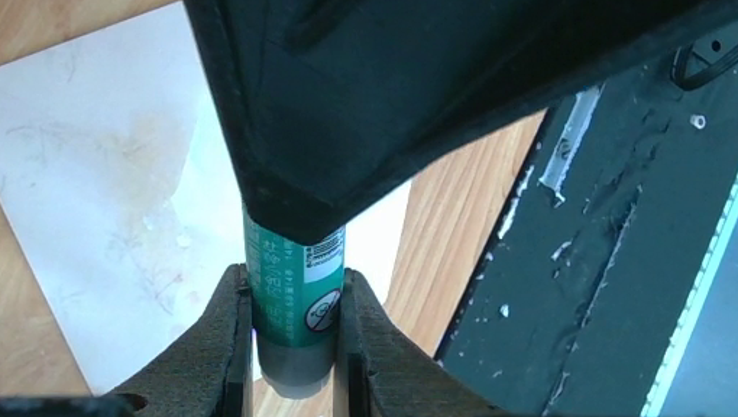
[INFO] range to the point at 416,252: 29.8 cm
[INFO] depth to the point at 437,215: 30.2 cm
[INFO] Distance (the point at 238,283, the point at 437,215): 18.4 cm
